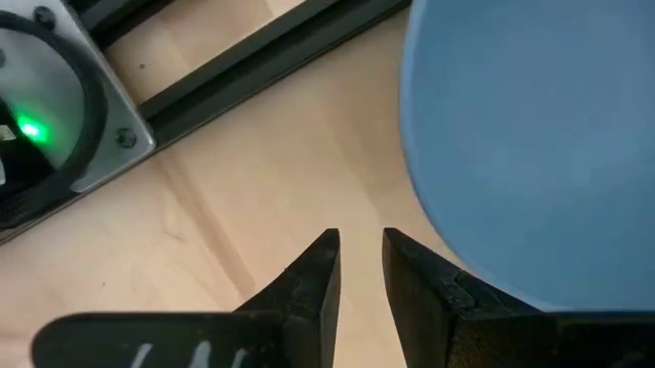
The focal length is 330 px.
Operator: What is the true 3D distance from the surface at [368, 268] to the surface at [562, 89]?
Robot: 13.0 centimeters
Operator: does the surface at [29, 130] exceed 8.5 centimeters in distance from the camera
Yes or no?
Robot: yes
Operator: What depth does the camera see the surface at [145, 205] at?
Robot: 18.2 centimeters
